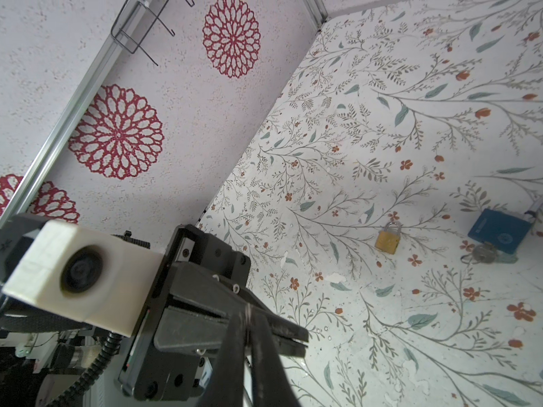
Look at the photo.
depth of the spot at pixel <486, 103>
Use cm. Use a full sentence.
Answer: The distance from the camera to the spot at pixel <486, 103> is 34.0cm.
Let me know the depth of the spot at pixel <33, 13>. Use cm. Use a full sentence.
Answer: The distance from the camera to the spot at pixel <33, 13> is 35.8cm.
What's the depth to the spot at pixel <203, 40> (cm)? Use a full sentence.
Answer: In camera coordinates, the spot at pixel <203, 40> has a depth of 54.6cm.
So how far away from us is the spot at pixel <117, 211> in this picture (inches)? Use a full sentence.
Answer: From the viewpoint of this photo, the spot at pixel <117, 211> is 22.6in away.
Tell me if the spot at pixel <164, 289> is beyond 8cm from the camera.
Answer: Yep
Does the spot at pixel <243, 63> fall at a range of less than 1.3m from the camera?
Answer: Yep
